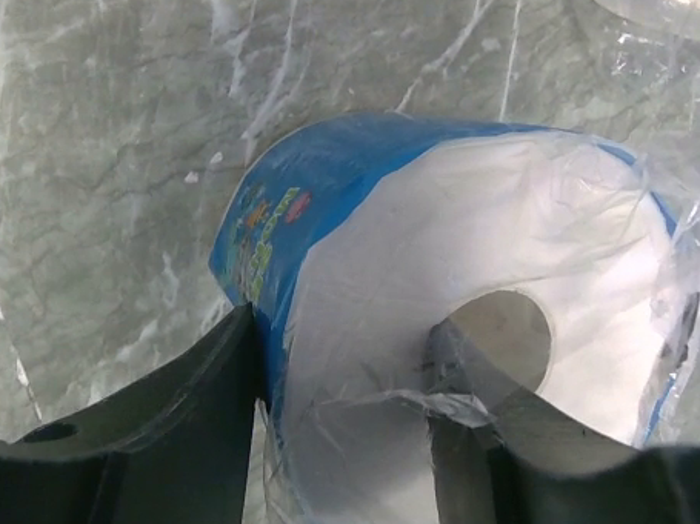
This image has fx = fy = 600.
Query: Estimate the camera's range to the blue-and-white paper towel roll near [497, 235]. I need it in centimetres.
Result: Approximately 13.1 centimetres.
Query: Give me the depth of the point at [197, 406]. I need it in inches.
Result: Approximately 3.6 inches.
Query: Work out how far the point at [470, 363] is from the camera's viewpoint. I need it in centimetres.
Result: Approximately 10.6 centimetres.
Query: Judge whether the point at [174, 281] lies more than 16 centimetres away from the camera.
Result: Yes.
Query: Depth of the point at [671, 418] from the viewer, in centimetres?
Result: Approximately 35.9 centimetres.
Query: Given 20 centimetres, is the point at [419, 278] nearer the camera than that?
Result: Yes.
